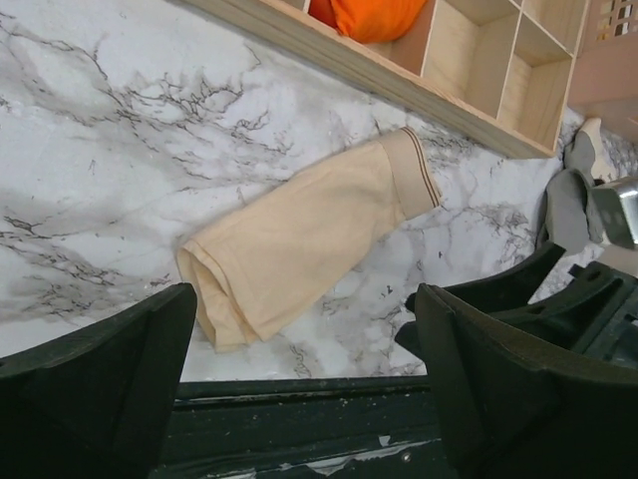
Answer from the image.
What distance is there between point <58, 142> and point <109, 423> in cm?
21.0 cm.
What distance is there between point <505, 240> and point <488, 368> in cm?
45.5 cm.
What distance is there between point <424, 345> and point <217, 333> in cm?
19.1 cm.
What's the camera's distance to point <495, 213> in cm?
47.5 cm.
